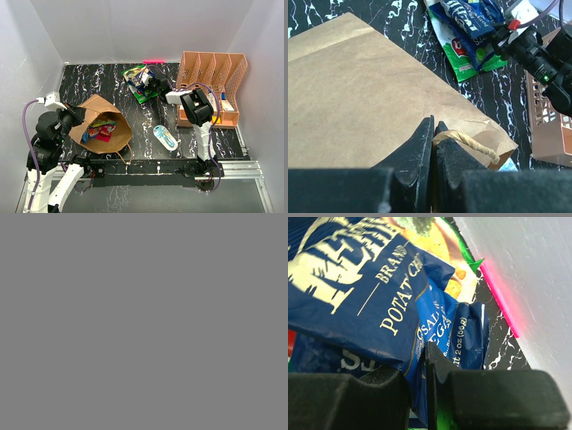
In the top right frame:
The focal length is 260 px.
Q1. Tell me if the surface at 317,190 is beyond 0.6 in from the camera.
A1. Yes.

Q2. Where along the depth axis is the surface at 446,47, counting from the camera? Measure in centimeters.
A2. Approximately 57.7 cm.

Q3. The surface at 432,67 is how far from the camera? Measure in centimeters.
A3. Approximately 55.8 cm.

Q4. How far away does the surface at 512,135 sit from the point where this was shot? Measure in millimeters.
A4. Approximately 610 mm.

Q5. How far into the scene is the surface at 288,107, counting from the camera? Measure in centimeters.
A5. Approximately 24.7 cm.

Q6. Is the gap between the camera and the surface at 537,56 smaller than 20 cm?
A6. No.

